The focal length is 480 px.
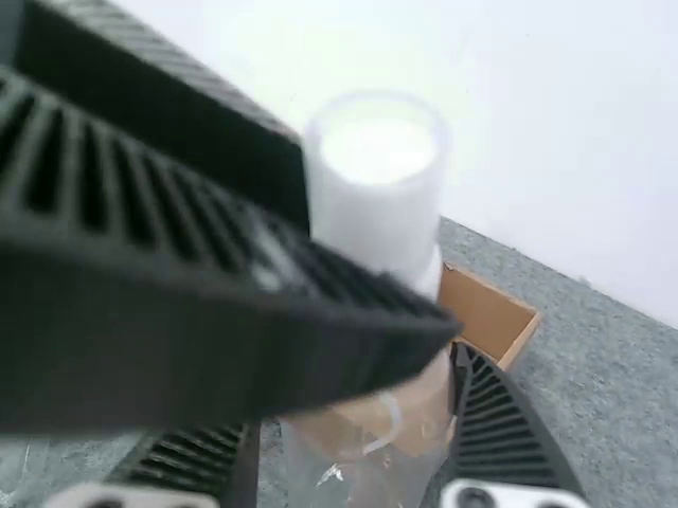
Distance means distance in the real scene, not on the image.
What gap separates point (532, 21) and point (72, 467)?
0.436 meters

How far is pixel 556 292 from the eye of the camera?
431mm

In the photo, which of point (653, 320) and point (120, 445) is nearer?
point (120, 445)

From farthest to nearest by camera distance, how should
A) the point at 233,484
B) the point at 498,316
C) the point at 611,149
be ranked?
the point at 611,149, the point at 498,316, the point at 233,484

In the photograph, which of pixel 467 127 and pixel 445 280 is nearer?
pixel 445 280

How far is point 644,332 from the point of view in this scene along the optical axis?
411mm

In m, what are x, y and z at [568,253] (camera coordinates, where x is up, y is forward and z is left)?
(0.001, 0.452, -0.206)

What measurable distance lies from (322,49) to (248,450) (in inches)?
18.86

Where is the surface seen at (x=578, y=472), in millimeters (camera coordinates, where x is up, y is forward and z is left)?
(-130, 287, -137)

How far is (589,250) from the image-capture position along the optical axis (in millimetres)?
442

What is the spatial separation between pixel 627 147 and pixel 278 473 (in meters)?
0.363

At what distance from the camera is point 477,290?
0.333 m

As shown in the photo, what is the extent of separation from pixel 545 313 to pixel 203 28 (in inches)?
19.57

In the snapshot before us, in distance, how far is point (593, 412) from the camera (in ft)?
1.072

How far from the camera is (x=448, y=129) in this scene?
46.6 centimetres

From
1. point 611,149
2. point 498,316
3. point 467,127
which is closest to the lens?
point 498,316

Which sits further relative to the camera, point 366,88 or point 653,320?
point 366,88

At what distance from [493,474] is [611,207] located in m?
0.400

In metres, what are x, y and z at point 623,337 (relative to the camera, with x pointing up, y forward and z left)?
(-0.069, 0.400, -0.228)

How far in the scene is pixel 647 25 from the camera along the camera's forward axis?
1.158 feet

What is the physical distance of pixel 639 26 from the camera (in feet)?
1.169

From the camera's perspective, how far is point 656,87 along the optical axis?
0.367m

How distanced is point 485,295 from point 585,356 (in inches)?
4.31
